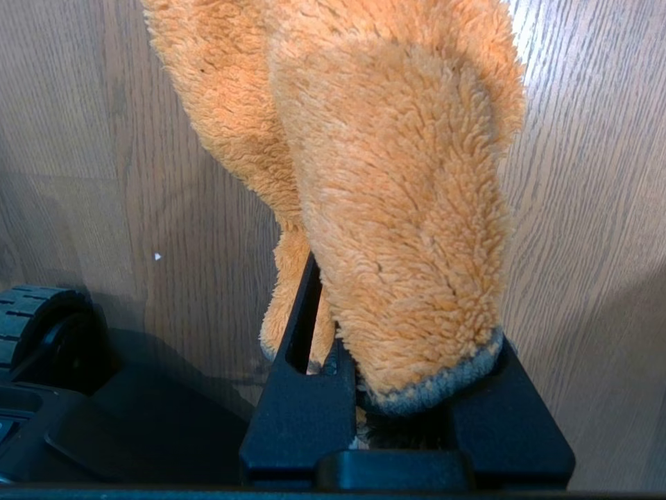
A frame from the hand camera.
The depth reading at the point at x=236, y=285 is 49.2 cm.
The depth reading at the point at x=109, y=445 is 33.6 cm.
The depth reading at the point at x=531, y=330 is 49.5 cm.
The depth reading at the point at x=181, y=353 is 53.4 cm.
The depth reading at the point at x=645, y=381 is 52.4 cm.
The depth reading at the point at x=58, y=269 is 50.1 cm.
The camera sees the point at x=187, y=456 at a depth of 42.4 cm.
